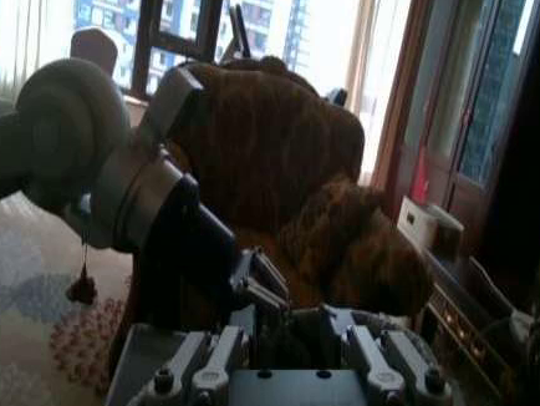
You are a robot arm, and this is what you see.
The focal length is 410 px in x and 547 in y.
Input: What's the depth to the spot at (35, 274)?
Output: 198.7 cm
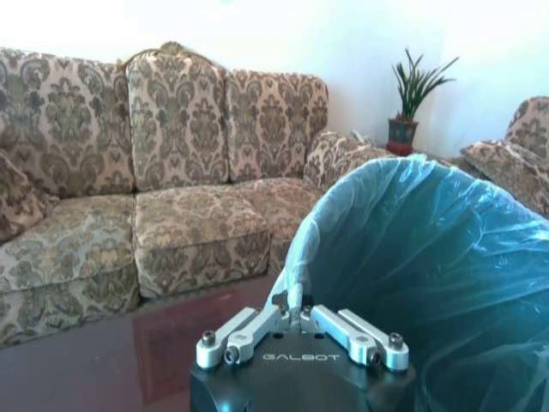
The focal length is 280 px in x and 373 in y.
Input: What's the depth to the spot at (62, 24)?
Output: 152.3 cm
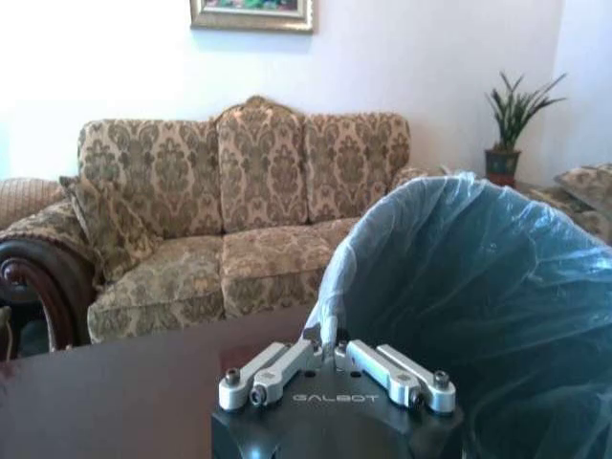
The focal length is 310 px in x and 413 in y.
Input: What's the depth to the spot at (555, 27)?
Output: 266.0 cm
